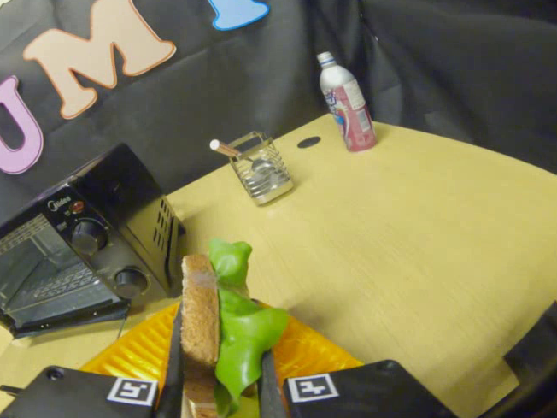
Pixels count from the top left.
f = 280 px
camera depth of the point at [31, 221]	8.2 in.
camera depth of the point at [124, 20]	18.8 in.
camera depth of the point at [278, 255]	13.1 in.
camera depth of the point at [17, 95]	18.3 in.
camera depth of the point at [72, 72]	19.7 in.
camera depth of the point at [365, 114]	17.4 in.
